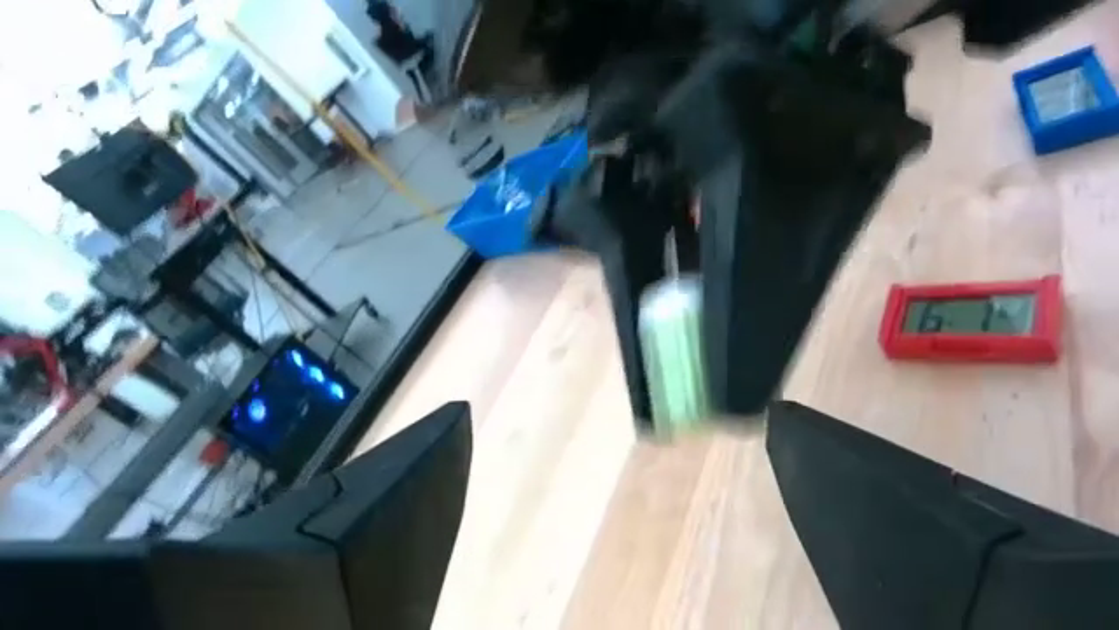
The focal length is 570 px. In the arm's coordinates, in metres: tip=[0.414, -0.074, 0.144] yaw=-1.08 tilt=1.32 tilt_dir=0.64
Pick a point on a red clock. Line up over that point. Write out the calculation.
Red clock: at (971, 321)
Going straight down, the gripper lands: below the image
Error right in the image ≈ 0.107 m
Error up in the image ≈ 0.113 m
Image right, in the arm's axes = (cos(yaw), sin(yaw)) = (cos(-1.08), sin(-1.08)) = (0.471, -0.882)
Image up, in the arm's axes = (-sin(yaw), cos(yaw)) = (0.882, 0.471)
Move = error right * image right + error up * image up = 0.107 * (0.471, -0.882) + 0.113 * (0.882, 0.471) = (0.150, -0.041) m
New position = tip + move = (0.414, -0.074) + (0.150, -0.041) = (0.564, -0.115) m
Distance to move = sqrt(0.150^2 + (-0.041)^2) = 0.156 m
Lined up already (within 0.02 m)? 0.156 >= 0.02, so no
